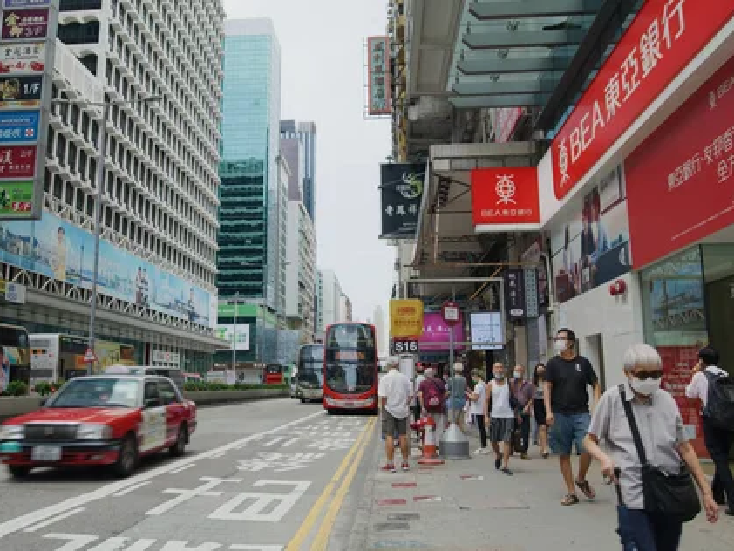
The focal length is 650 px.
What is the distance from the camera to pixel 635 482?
371 cm

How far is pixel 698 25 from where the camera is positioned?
792 centimetres

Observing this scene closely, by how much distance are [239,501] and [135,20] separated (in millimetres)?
58203

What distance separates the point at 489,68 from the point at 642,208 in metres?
5.73

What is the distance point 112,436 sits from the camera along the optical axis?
28.7 feet

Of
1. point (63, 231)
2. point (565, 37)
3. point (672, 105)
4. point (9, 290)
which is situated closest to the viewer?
point (672, 105)

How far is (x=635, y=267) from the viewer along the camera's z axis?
35.5 ft

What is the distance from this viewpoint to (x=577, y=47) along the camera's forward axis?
45.6ft

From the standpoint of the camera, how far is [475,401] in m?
13.5

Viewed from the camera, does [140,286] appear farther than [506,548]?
Yes

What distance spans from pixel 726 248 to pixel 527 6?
6.24 meters

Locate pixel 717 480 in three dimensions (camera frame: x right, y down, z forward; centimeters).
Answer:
(363, 213, 699)

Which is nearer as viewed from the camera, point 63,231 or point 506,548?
point 506,548

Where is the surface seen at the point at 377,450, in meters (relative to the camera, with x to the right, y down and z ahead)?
(0.21, 3.72, 13.86)

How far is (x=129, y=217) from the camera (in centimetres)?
5387

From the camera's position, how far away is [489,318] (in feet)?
71.0

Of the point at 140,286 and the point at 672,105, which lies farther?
the point at 140,286

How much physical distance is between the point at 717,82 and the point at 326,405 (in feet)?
73.3

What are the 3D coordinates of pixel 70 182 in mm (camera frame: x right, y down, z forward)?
(-20458, -6436, 43854)

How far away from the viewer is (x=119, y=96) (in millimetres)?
52224

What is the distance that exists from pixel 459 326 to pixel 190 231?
154ft

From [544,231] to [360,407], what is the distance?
14101mm

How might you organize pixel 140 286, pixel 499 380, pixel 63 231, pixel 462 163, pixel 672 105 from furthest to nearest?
pixel 140 286 > pixel 63 231 > pixel 462 163 > pixel 499 380 > pixel 672 105
